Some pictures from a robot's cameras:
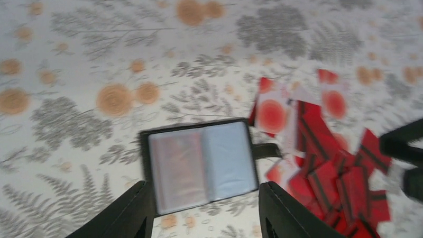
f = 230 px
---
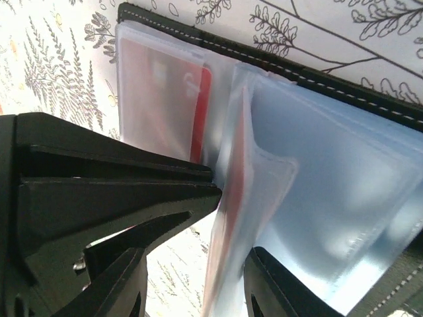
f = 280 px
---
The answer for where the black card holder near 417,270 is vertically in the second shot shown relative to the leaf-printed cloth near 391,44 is down.
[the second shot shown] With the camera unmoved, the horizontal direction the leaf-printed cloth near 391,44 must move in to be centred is left.
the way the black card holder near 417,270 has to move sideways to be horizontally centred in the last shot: left.
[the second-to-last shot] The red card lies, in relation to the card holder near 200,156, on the right side of it in the image.
